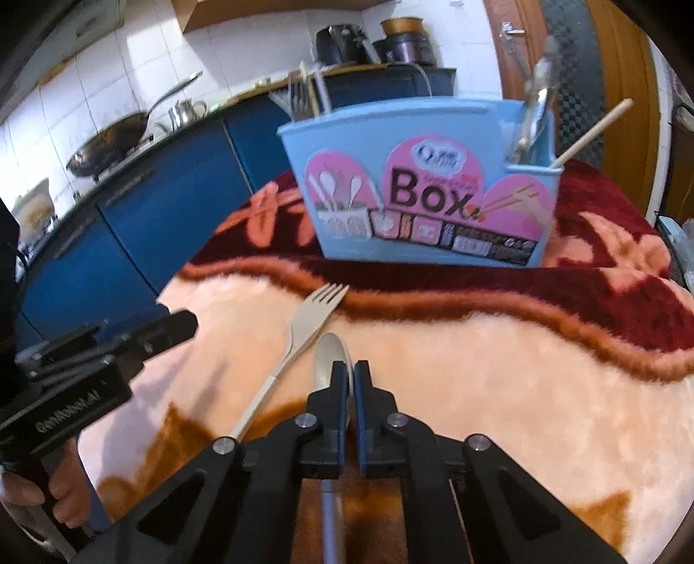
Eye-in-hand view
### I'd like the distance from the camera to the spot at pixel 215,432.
131 mm

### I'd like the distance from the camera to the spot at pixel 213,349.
179 mm

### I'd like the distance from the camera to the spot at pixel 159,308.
148 mm

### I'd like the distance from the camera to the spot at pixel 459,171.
131 mm

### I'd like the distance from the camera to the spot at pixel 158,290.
591 mm

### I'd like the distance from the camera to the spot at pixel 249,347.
172 mm

